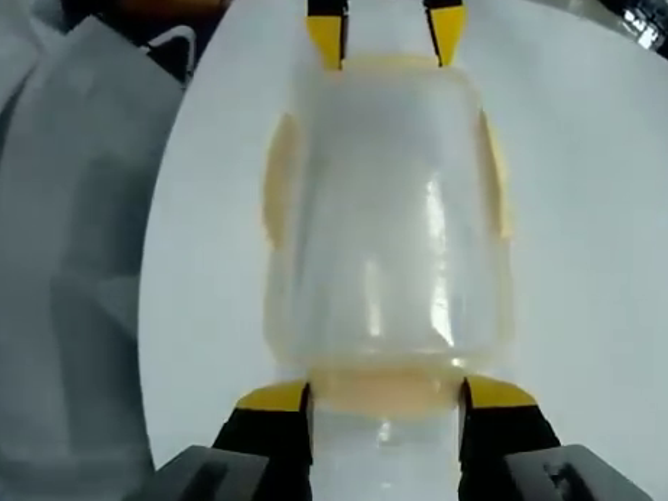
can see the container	yes
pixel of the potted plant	not in the image
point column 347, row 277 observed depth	6.8 inches
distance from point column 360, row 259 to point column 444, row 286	2.0 inches
